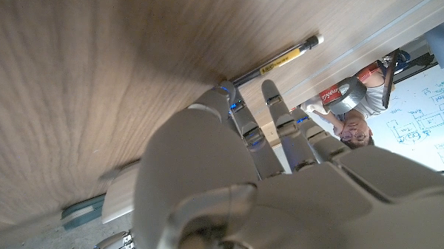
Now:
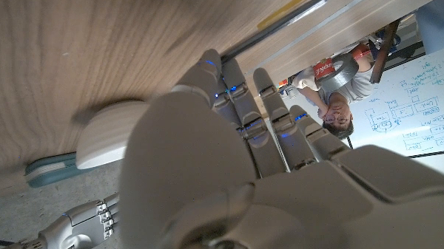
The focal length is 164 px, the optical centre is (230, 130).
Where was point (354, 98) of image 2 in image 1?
[371, 113]
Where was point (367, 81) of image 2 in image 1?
[382, 95]
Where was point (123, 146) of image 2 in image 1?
hidden
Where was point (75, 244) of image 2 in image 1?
out of view
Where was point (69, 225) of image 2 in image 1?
out of view
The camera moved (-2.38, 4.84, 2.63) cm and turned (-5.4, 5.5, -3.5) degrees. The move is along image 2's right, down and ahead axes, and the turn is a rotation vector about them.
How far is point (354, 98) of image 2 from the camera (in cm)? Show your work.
Same point in image 1: (371, 113)
Lens distortion: small
With the camera's turn undone = (371, 113) rotated by (5.4, -5.5, 3.5) degrees = (348, 107)
Disparity in y = 107 − 98 = 9 px, too small to triangulate
Depth by eye ≈ 116.7 cm
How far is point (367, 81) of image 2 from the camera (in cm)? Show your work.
Same point in image 1: (382, 95)
Lens distortion: small
With the camera's turn undone = (382, 95) rotated by (5.4, -5.5, 3.5) degrees = (360, 90)
Disparity in y = 90 − 81 = 9 px, too small to triangulate
Depth by eye ≈ 106.4 cm
